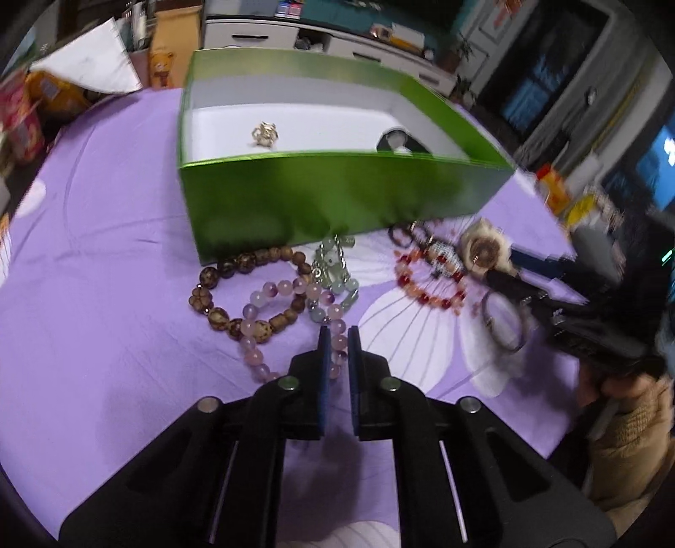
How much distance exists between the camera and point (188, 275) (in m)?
0.131

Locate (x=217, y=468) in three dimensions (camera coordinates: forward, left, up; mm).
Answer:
(47, 31, -53)

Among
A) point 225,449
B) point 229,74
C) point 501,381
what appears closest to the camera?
point 225,449

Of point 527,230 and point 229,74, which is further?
point 527,230

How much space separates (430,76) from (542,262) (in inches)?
87.76

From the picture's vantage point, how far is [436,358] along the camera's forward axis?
0.506 feet

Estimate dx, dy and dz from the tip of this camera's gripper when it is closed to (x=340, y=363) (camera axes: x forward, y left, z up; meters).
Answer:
(0.004, -0.002, -0.017)

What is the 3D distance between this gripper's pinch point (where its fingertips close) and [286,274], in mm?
48

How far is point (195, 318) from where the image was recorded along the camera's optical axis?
4.78 inches

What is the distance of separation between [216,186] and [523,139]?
112.97 inches

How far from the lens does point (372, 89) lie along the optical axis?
0.280 metres

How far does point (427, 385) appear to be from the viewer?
0.469ft

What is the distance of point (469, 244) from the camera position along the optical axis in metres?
0.199

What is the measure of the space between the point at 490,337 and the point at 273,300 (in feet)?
0.550

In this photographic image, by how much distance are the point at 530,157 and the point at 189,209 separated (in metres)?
2.549

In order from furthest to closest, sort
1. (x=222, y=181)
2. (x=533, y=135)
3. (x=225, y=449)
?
(x=533, y=135)
(x=222, y=181)
(x=225, y=449)

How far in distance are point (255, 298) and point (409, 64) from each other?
2.183 metres

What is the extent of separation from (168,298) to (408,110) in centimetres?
34.6

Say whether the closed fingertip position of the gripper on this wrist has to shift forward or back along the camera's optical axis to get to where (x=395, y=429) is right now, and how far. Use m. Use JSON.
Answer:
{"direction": "back", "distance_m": 0.069}

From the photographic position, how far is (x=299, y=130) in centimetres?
23.4

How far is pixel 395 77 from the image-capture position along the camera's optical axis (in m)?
0.270

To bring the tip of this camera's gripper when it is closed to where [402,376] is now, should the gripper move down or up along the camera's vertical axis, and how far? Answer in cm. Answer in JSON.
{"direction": "down", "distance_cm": 3.0}

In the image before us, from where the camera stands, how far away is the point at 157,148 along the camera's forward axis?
17.1 cm

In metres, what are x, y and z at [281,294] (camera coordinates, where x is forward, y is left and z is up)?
(0.141, 0.031, -0.015)

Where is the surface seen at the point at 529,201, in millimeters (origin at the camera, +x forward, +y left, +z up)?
(368, -353, 121)
